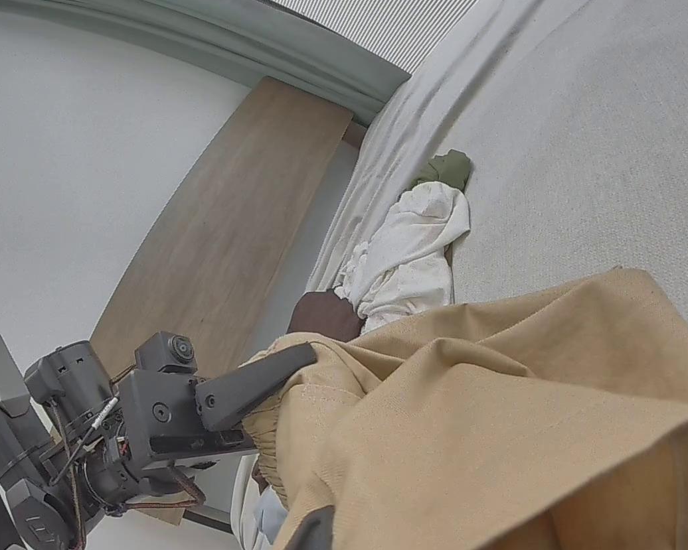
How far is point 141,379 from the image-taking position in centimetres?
15.4

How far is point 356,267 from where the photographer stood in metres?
0.511

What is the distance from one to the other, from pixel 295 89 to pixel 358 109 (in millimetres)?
261

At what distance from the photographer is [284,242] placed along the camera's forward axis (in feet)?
3.390

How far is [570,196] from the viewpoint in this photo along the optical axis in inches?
9.41

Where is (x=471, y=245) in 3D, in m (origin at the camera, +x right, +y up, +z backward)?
(0.127, 0.031, -0.335)

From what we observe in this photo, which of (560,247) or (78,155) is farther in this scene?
(78,155)

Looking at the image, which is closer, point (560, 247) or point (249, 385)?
point (249, 385)

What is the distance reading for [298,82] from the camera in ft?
4.136

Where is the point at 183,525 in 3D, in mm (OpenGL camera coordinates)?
(-415, -628, -683)

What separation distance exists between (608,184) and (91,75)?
5.288ft

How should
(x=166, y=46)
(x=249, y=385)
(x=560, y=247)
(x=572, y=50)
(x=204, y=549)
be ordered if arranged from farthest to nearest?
(x=166, y=46)
(x=204, y=549)
(x=572, y=50)
(x=560, y=247)
(x=249, y=385)

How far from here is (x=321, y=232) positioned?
1151mm

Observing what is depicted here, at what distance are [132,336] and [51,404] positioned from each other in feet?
2.276

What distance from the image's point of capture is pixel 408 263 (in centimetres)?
36.5

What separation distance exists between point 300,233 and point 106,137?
76.1cm

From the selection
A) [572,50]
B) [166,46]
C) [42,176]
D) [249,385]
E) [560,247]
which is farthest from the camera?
[166,46]

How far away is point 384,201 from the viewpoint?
0.649 metres

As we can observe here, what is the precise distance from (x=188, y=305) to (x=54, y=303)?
39.4cm

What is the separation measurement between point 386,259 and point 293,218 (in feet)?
2.405

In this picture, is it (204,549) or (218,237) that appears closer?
(204,549)

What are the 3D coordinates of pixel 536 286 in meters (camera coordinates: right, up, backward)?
(0.140, -0.005, -0.234)

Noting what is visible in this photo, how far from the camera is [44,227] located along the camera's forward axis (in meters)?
0.825
